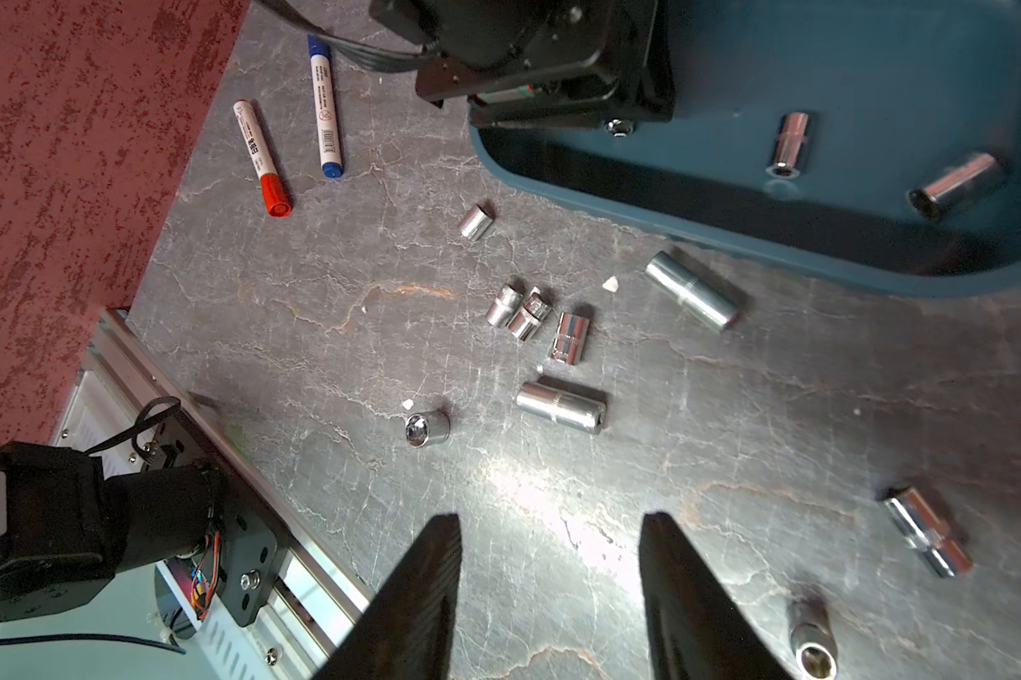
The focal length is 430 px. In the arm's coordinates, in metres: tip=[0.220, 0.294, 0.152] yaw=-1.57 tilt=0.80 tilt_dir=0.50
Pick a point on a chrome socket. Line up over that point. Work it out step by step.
Chrome socket: at (573, 411)
Where the gripper would land: (665, 462)
Error right in the image ≈ -0.043 m
Error up in the image ≈ 0.023 m
Image right, in the arm's axes = (cos(yaw), sin(yaw)) = (cos(-1.57), sin(-1.57)) = (0.001, -1.000)
Image up, in the arm's axes = (-sin(yaw), cos(yaw)) = (1.000, 0.001)
Move = error right × image right + error up × image up = -0.043 × (0.001, -1.000) + 0.023 × (1.000, 0.001) = (0.023, 0.043) m
Target = tip + move = (0.220, 0.294) + (0.023, 0.043) = (0.243, 0.337) m
Distance to move = √(0.023² + 0.043²) = 0.049 m
Lined up to begin with (within 0.02 m)? 0.049 ≥ 0.02, so no
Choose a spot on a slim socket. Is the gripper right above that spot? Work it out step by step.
Slim socket: at (696, 295)
Where the gripper would land: (665, 462)
Error right in the image ≈ 0.022 m
Error up in the image ≈ 0.076 m
Image right, in the arm's axes = (cos(yaw), sin(yaw)) = (cos(-1.57), sin(-1.57)) = (0.001, -1.000)
Image up, in the arm's axes = (-sin(yaw), cos(yaw)) = (1.000, 0.001)
Move = error right × image right + error up × image up = 0.022 × (0.001, -1.000) + 0.076 × (1.000, 0.001) = (0.076, -0.022) m
Target = tip + move = (0.220, 0.294) + (0.076, -0.022) = (0.296, 0.272) m
Distance to move = √(0.076² + (-0.022)²) = 0.079 m
Lined up (within 0.02 m)? 0.079 ≥ 0.02, so no
